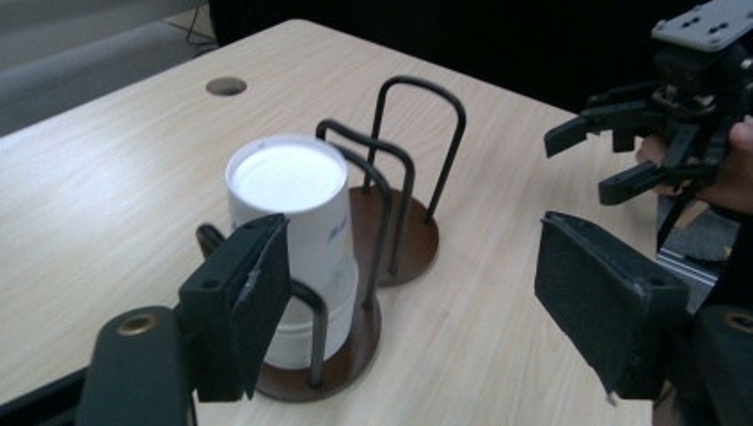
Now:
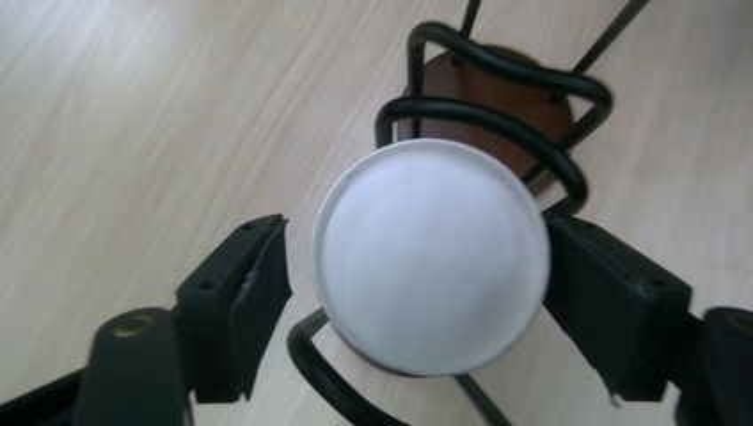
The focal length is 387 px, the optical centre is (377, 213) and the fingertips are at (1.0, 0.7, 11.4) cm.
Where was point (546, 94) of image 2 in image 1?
[422, 219]
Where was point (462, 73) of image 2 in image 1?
[368, 199]
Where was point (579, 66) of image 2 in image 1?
[434, 193]
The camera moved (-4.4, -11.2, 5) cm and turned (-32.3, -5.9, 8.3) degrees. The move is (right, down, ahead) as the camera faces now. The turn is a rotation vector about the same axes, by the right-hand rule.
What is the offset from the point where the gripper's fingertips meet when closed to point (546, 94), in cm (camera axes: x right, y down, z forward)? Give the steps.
In image 1: (422, 219)
Lens distortion: small
Without the rotation = (422, 219) rotated by (32.3, 5.9, -8.3) degrees = (458, -37)
Disparity in y = -37 - 94 = -131 px
Pixels from centre = -37 - 213 = -250 px
Depth = (focal length × move down - pixels from centre × move ahead) / disparity = (387 × (-11.2) - (-250) × 5) / (-131) = (-4334.4 - (-1250)) / (-131) = -3084.4 / (-131) = 23.5 cm
Right of the camera = (x - centre x) × depth / focal length = (546 - 377) × 23.5 / 387 = 10.3 cm
Down from the camera = (y - centre y) × depth / focal length = (94 - 213) × 23.5 / 387 = -7.2 cm
Offset = (right, down, depth) - fingertips = (10.3, -7.2, 23.5) - (1.0, 0.7, 11.4) = (9.3, -7.9, 12.1) cm
Between the fingers? no
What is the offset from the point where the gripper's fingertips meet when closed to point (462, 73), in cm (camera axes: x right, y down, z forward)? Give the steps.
In image 1: (368, 199)
Lens distortion: small
Without the rotation = (368, 199) rotated by (32.3, 5.9, -8.3) degrees = (390, -53)
Disparity in y = -53 - 73 = -126 px
Pixels from centre = -53 - 213 = -266 px
Depth = (focal length × move down - pixels from centre × move ahead) / disparity = (387 × (-11.2) - (-266) × 5) / (-126) = (-4334.4 - (-1330)) / (-126) = -3004.4 / (-126) = 23.8 cm
Right of the camera = (x - centre x) × depth / focal length = (462 - 377) × 23.8 / 387 = 5.2 cm
Down from the camera = (y - centre y) × depth / focal length = (73 - 213) × 23.8 / 387 = -8.6 cm
Offset = (right, down, depth) - fingertips = (5.2, -8.6, 23.8) - (1.0, 0.7, 11.4) = (4.2, -9.3, 12.4) cm
Between the fingers? no
